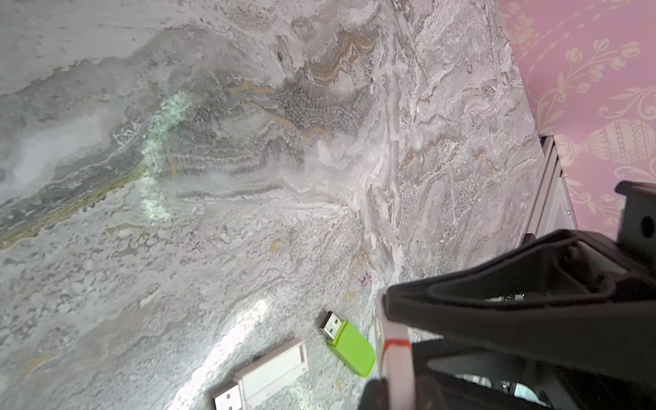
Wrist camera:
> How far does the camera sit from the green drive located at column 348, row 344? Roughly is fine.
263 millimeters
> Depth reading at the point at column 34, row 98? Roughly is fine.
169 millimeters
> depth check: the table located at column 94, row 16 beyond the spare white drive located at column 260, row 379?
no
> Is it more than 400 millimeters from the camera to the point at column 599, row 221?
yes
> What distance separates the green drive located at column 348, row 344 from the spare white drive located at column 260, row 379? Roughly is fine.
65 millimeters
